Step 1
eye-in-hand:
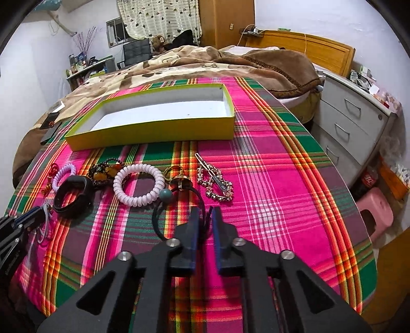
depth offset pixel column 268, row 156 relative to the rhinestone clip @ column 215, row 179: 1.1 inches
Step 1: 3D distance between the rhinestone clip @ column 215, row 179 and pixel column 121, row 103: 11.5 inches
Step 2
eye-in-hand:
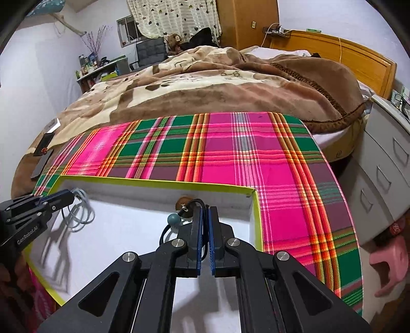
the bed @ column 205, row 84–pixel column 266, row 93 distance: 9.8 inches
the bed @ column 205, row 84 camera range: 22.5 inches
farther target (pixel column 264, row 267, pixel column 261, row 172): Pixel column 261, row 172
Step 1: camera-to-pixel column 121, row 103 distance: 11.6 inches
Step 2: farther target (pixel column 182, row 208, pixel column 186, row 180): Pixel column 186, row 180
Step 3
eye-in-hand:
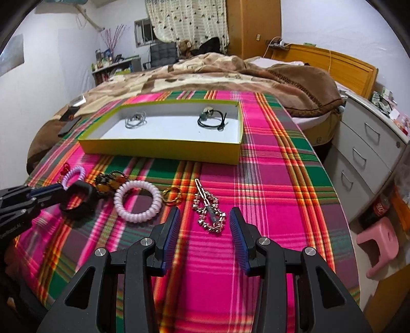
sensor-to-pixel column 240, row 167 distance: 7.6 inches
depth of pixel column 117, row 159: 8.6 inches
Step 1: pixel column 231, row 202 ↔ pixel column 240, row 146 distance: 3.2 inches
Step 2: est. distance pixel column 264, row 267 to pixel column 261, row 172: 5.1 inches
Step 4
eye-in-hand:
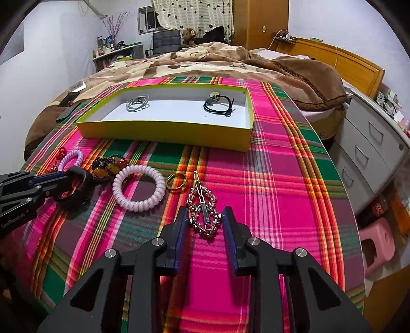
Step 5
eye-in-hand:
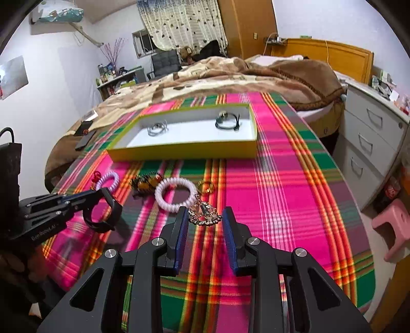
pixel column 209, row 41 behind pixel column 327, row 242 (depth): 72.4 inches
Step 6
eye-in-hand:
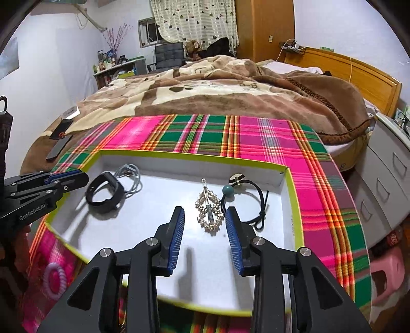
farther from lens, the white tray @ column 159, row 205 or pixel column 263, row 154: Pixel column 263, row 154
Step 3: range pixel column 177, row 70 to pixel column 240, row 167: 49.7 inches
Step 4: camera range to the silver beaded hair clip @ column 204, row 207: 5.0 inches
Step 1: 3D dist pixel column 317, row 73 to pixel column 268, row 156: 32.2 inches
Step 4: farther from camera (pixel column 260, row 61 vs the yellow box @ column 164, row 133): Pixel column 260, row 61
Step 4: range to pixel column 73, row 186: 5.7 inches
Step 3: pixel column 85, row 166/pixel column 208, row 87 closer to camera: Pixel column 85, row 166
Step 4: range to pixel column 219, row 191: 5.7 inches
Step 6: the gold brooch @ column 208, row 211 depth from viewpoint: 6.3 inches
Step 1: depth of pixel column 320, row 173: 6.0 inches
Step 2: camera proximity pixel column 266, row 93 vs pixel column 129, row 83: Pixel column 266, row 93
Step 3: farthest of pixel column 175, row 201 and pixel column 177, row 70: Pixel column 177, row 70
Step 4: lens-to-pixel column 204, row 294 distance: 3.4 inches
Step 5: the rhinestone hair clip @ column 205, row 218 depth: 4.9 inches
